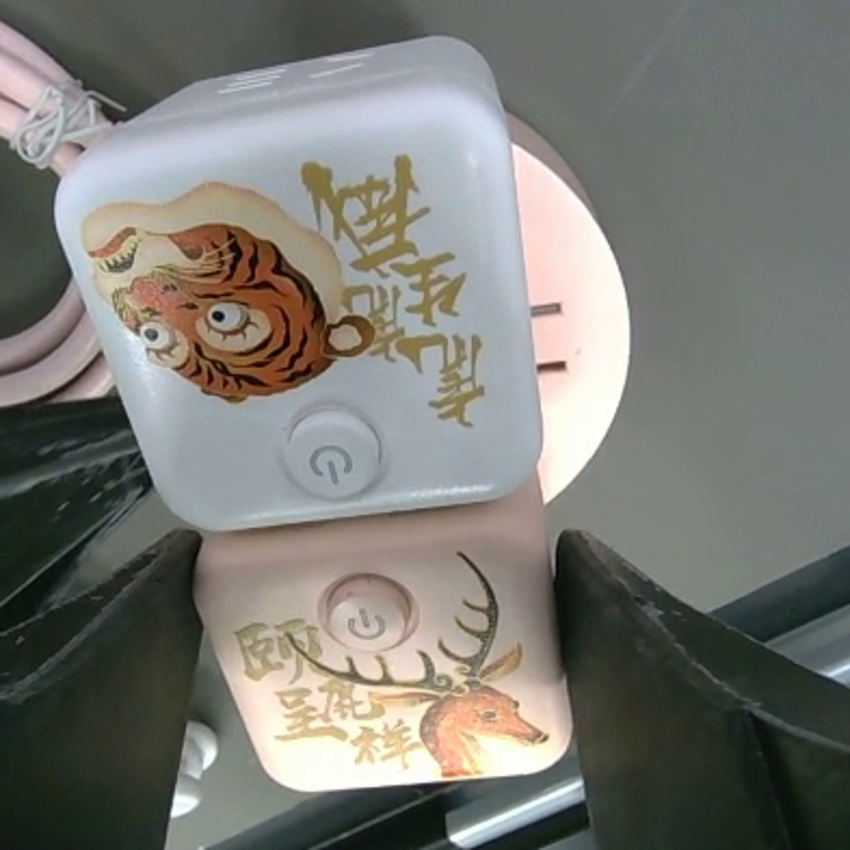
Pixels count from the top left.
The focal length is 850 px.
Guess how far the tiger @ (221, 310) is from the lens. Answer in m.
0.111 meters

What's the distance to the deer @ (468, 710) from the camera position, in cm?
13.7 centimeters

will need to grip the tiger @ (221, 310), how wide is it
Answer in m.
0.030 meters

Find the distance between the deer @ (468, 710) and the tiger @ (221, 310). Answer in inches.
2.9 inches

